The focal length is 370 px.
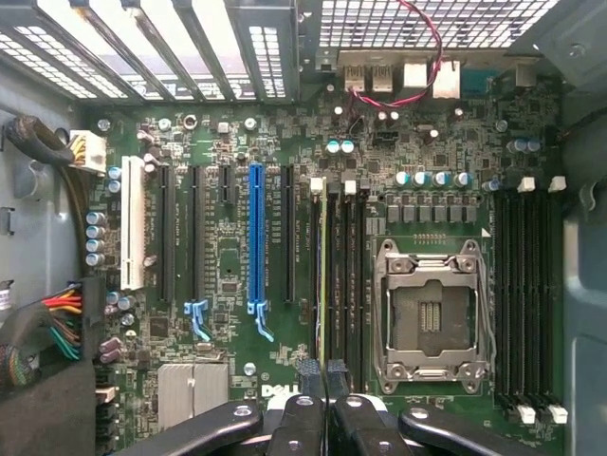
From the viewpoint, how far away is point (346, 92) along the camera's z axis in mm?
244

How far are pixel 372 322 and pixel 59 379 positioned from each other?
18.5cm

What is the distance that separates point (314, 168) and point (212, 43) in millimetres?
104

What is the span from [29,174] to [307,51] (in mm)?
172

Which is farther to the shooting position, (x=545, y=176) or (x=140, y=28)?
(x=545, y=176)

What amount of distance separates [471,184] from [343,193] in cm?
8.9

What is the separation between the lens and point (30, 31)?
0.16 meters

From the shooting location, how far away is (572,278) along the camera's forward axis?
9.81 inches

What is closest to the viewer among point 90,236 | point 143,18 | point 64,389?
point 143,18

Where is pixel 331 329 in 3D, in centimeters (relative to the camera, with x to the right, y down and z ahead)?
(1.9, 6.5, 25.0)

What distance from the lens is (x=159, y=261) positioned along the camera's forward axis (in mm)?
244

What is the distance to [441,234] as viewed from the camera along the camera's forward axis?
9.99 inches

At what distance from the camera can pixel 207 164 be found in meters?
0.26

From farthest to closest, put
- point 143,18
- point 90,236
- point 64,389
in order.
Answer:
point 90,236, point 64,389, point 143,18

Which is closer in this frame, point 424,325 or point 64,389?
point 64,389

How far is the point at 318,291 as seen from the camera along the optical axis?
0.25 m

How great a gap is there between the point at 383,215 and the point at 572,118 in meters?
0.14

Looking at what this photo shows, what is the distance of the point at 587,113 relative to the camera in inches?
9.09

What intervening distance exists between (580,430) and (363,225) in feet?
0.64

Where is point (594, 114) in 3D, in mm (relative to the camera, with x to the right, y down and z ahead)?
(177, -72, 224)

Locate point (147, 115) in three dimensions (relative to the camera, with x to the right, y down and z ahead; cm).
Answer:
(-10.7, -8.1, 25.6)

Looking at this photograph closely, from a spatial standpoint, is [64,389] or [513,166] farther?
[513,166]

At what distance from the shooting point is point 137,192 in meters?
0.24
